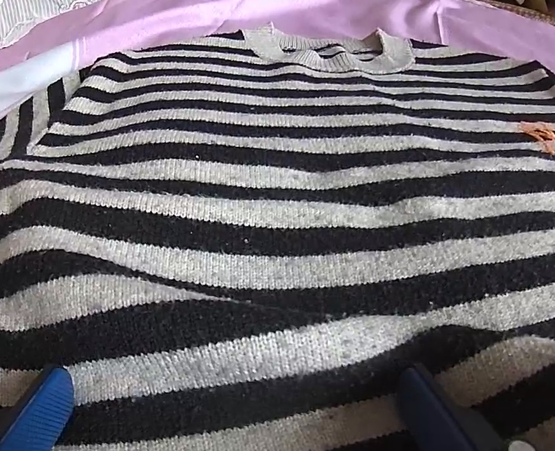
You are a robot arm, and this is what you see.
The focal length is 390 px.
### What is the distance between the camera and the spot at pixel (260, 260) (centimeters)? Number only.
14.0

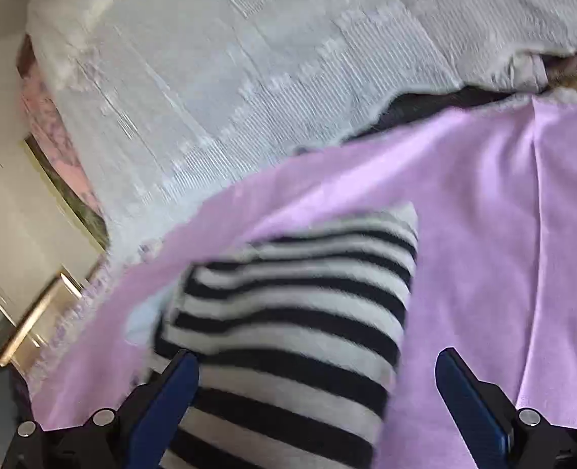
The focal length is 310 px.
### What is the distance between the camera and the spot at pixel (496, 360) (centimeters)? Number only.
13.2

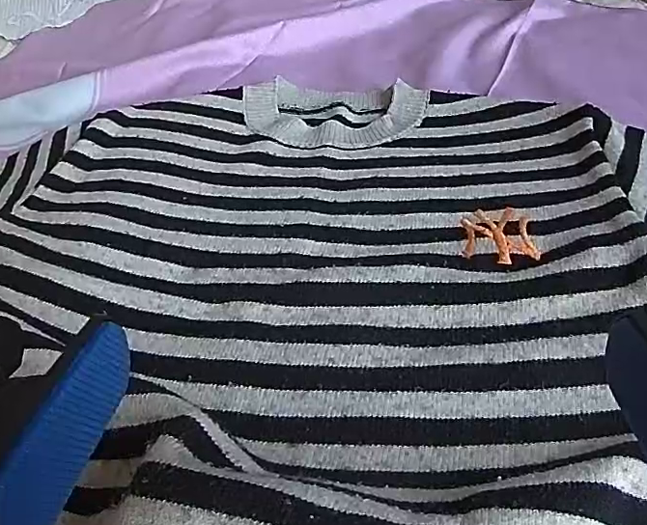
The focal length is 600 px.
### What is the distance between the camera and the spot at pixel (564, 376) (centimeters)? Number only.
24.2

